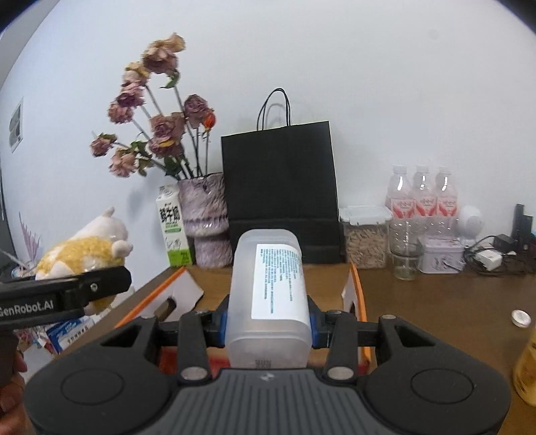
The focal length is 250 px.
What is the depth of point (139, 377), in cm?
5.0
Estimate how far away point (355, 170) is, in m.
0.578
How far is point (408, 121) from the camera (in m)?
0.492
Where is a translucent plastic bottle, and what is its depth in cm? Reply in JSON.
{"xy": [268, 324], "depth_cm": 9.3}
